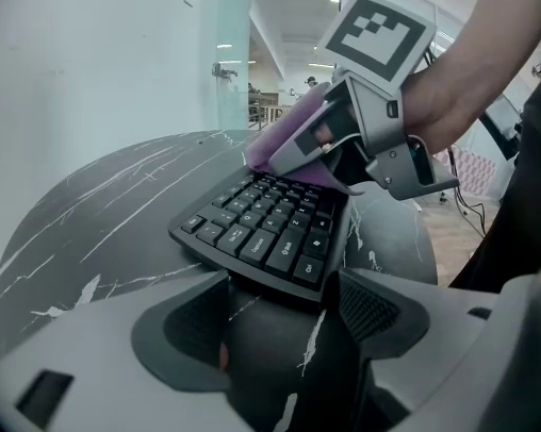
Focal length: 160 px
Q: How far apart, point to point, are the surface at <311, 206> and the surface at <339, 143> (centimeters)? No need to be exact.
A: 6 centimeters
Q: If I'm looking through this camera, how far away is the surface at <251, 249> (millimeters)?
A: 108 millimeters
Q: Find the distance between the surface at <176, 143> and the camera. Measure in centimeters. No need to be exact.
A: 43 centimeters
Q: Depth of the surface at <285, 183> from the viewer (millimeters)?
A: 177 millimeters
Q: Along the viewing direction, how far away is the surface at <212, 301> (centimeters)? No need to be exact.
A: 7 centimeters
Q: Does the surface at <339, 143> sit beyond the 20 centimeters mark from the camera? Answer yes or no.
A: No
